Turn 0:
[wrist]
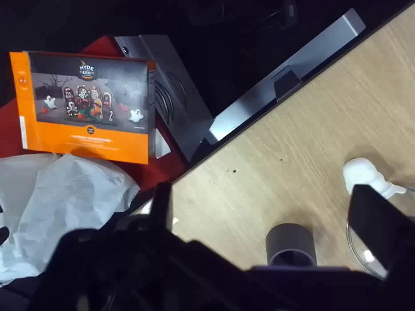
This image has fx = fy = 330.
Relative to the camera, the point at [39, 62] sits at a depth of 81 cm.
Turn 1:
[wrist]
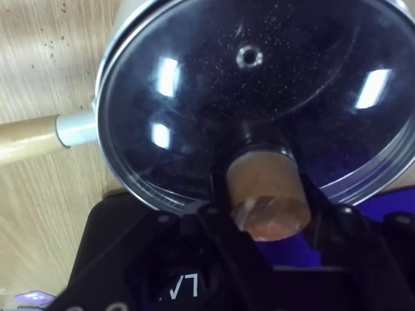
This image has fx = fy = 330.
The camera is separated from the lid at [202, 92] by 15 cm.
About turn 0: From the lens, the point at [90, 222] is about 81 cm away.
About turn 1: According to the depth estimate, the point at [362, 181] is 19 cm from the camera.
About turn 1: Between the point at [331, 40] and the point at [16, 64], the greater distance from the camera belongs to the point at [16, 64].
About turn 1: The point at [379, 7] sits 13 cm from the camera.
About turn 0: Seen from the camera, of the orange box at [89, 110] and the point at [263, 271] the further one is the orange box at [89, 110].
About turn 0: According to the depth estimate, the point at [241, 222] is 69 cm from the camera.
